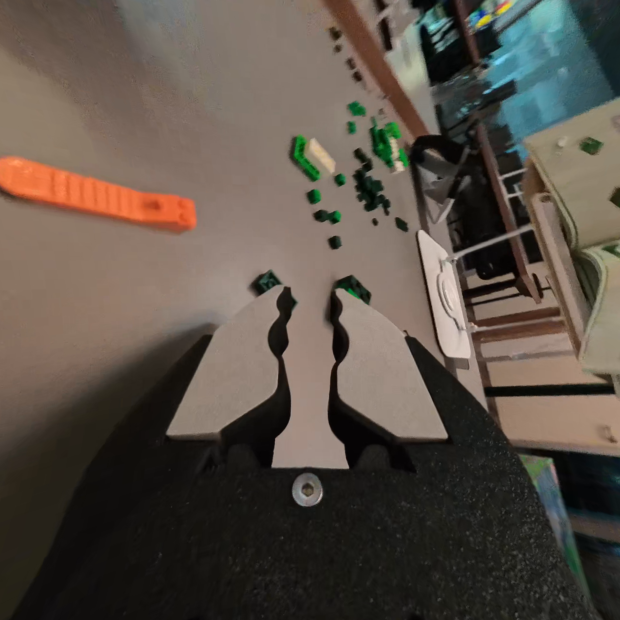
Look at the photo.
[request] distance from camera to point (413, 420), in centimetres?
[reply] 6.6 cm
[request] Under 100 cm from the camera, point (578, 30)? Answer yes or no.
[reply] No
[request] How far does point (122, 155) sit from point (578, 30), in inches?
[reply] 233.3 in
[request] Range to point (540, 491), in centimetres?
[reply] 30.9 cm
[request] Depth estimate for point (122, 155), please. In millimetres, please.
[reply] 136 mm
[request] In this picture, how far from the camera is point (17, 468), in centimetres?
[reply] 8.8 cm
